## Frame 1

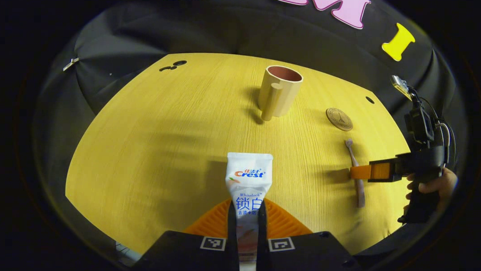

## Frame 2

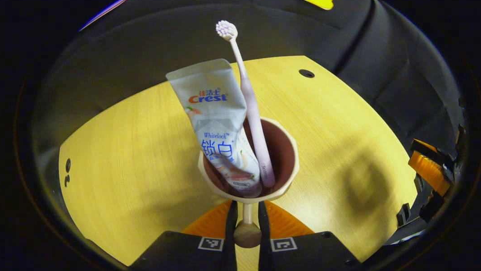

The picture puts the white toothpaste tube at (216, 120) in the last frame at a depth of 3.4 inches.
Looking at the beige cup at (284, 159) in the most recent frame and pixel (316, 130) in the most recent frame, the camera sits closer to the beige cup at (284, 159) in the most recent frame.
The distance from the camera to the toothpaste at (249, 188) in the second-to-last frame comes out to 5.0 inches.
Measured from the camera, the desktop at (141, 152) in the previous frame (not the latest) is 8.8 inches away.
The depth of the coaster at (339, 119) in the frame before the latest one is 13.1 inches.
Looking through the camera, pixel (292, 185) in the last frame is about 8.3 inches away.
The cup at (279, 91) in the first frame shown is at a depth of 9.2 inches.
